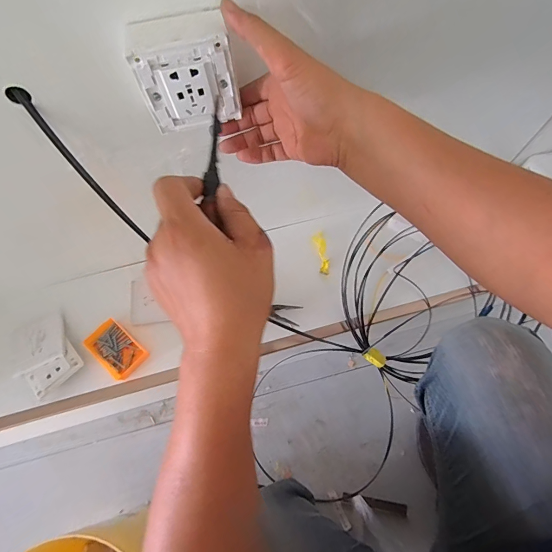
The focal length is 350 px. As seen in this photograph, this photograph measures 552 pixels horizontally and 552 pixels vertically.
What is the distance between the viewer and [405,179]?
28.5 cm

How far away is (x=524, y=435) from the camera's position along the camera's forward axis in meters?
0.353

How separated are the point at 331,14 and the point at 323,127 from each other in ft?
0.407

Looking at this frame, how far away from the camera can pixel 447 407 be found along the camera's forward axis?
406 mm

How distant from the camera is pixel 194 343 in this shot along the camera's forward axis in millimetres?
244

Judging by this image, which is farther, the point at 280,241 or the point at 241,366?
the point at 280,241

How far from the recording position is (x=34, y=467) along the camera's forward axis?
2.409 feet

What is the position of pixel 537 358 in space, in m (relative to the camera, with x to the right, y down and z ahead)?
(0.284, 0.090, 0.373)

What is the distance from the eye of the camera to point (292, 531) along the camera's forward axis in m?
0.331

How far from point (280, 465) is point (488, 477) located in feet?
1.393

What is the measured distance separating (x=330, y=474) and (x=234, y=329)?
59.5cm

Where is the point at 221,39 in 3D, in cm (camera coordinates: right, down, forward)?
(-4.4, -18.9, 29.4)

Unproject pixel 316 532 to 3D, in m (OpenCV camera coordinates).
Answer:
(0.041, 0.260, 0.348)

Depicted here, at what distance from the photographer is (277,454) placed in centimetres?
70.7

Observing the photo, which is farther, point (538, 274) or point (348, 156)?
point (348, 156)

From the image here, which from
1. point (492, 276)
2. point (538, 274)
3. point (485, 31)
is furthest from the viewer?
point (485, 31)

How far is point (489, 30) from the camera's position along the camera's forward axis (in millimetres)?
708

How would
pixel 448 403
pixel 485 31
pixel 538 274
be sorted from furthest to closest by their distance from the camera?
pixel 485 31 > pixel 448 403 > pixel 538 274

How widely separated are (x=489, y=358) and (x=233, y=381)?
29.9 cm

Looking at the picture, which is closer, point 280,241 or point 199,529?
point 199,529

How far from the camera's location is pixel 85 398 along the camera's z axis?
61.5cm

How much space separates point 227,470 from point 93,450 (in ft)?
2.138

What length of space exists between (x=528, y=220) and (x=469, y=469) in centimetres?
29.9
